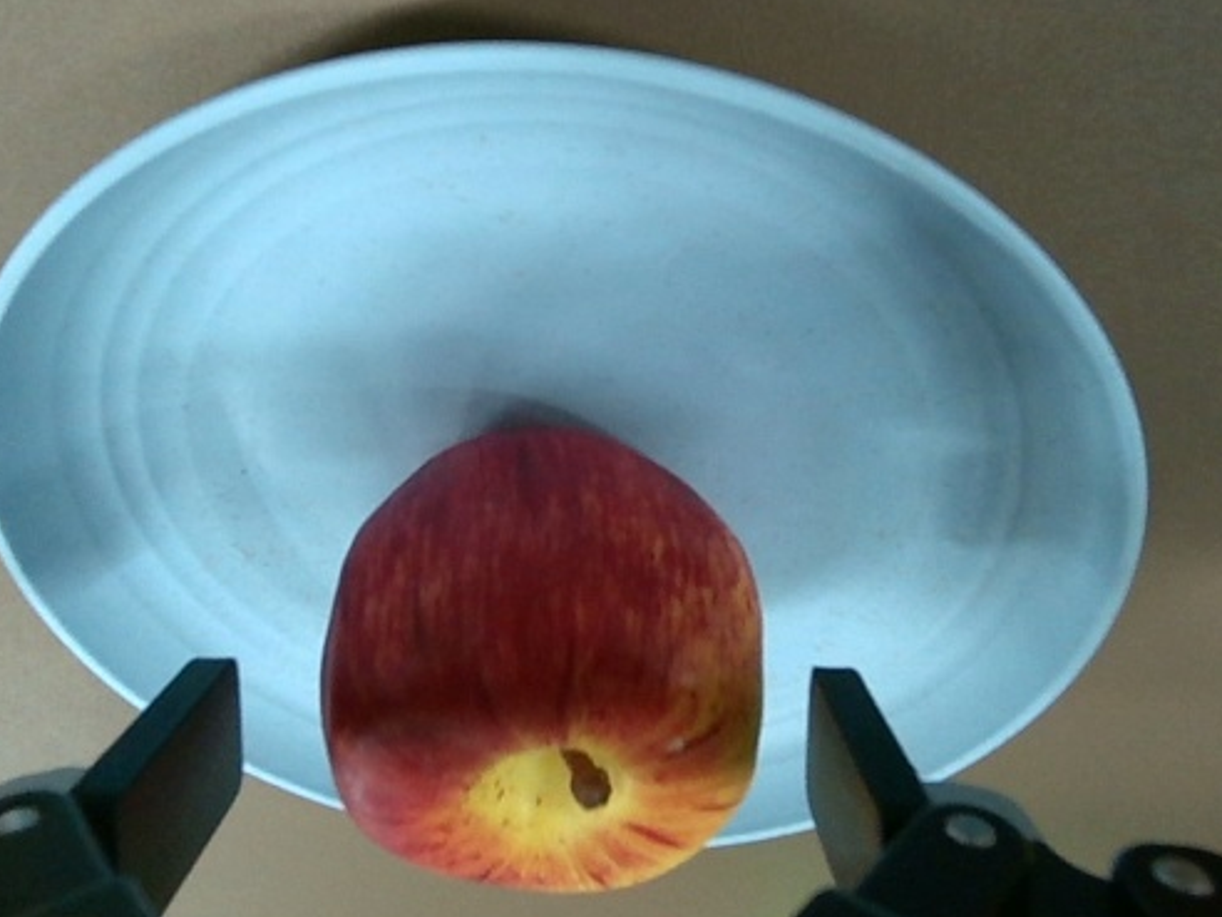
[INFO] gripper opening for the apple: 6.4 cm
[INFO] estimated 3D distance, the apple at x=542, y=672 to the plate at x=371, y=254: 7.2 cm
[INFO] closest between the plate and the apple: the apple
